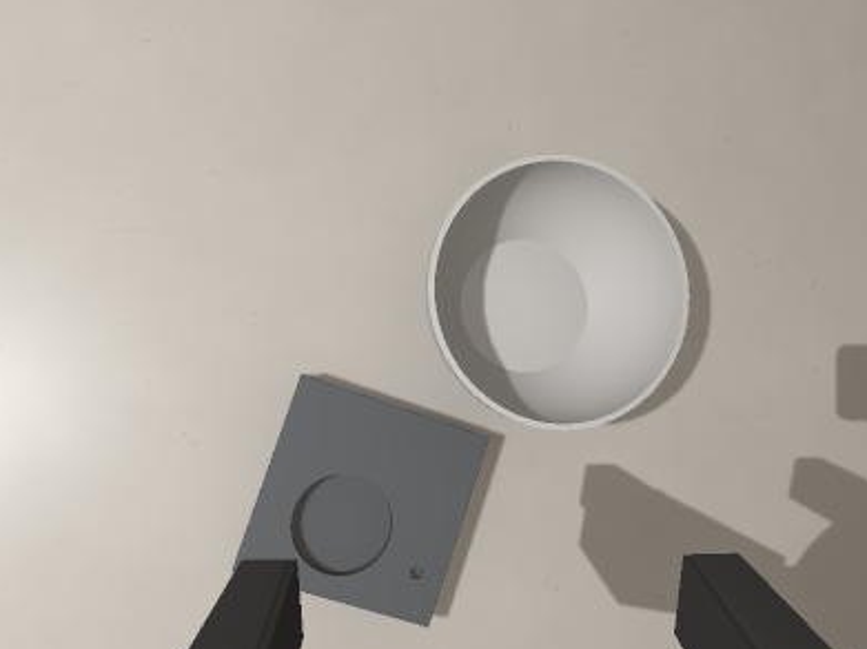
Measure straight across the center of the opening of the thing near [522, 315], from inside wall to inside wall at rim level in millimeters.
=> 99
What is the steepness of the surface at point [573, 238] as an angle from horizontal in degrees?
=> 48
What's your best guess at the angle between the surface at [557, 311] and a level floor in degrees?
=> 0
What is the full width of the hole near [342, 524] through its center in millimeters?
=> 40
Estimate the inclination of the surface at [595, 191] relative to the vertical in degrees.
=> 16
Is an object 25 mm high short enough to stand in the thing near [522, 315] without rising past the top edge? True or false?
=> true
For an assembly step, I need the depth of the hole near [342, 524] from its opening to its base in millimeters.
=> 7
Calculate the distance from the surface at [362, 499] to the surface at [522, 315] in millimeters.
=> 104
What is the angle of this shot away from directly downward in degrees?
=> 13
